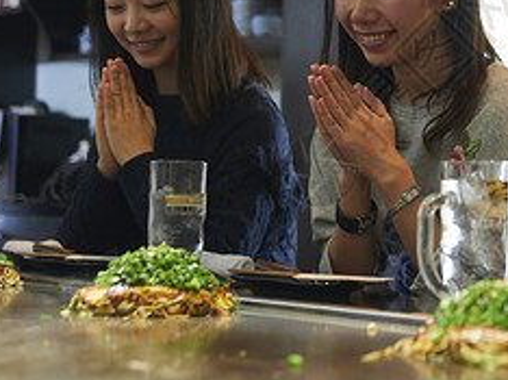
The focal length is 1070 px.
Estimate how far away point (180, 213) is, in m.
1.374
